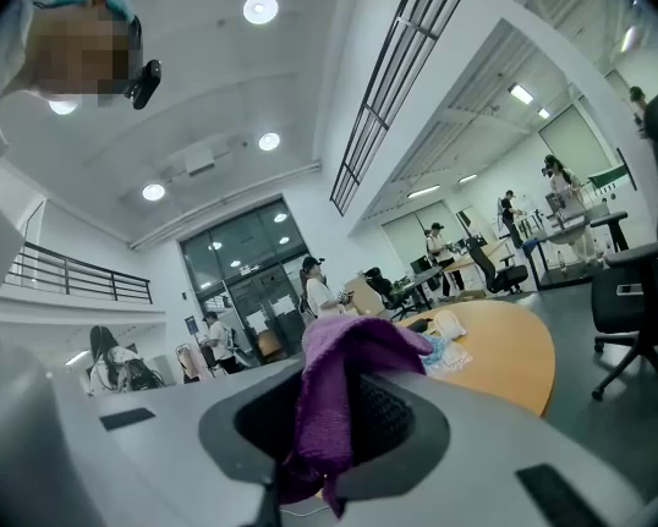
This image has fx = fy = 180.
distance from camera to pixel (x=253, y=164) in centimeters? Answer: Approximately 446 cm.
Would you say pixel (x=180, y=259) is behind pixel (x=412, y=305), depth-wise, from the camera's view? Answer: Yes.
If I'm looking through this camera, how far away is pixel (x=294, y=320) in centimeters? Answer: Approximately 468 cm.
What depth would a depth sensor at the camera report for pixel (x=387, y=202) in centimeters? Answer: Approximately 439 cm.
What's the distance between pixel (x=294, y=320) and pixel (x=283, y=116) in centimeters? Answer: Approximately 506 cm.
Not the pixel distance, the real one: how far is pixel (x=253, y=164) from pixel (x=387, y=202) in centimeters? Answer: Approximately 366 cm.
